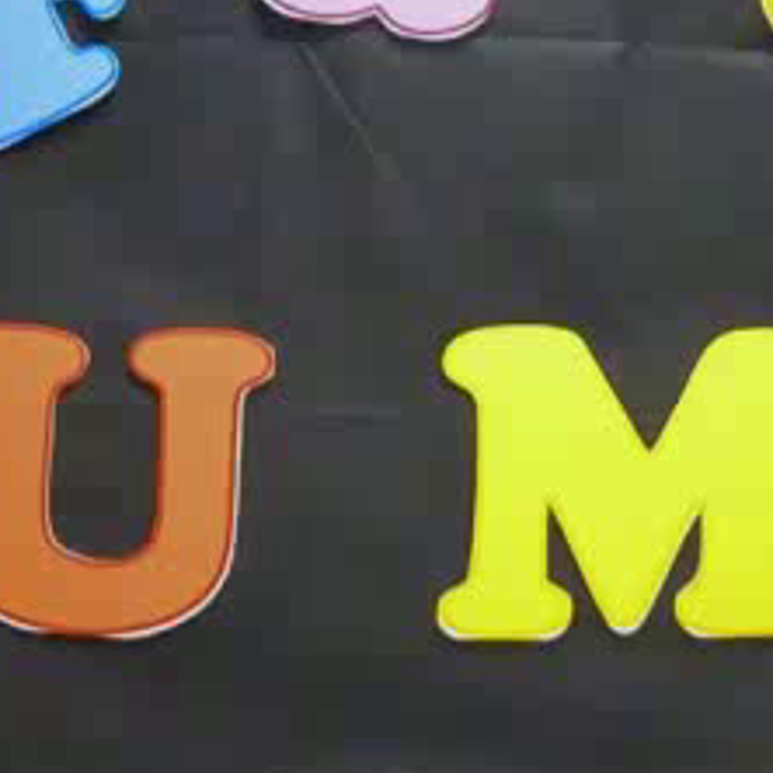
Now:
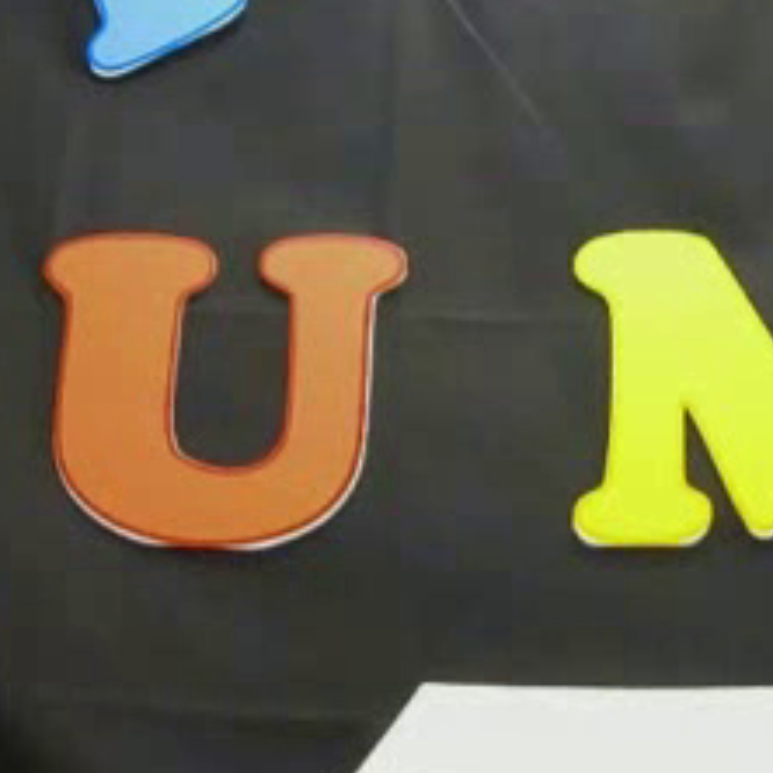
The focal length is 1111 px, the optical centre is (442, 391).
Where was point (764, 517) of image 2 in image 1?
[624, 613]
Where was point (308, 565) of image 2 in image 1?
[182, 654]
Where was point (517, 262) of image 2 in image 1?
[385, 355]
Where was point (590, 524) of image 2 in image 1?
[453, 618]
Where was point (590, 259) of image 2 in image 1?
[458, 354]
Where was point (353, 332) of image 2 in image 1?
[222, 427]
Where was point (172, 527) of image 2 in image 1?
[51, 615]
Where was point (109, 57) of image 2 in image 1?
out of view
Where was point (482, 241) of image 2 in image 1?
[351, 333]
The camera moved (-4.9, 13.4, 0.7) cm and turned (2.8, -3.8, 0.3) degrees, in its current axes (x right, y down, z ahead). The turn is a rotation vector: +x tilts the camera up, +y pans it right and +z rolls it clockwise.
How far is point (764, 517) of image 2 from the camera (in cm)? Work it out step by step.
Same point in image 1: (624, 613)
Lens distortion: too large to triangulate
Estimated depth ≈ 85.5 cm
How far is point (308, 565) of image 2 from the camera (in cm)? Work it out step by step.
Same point in image 1: (182, 654)
Lens distortion: too large to triangulate
Estimated depth ≈ 86.7 cm
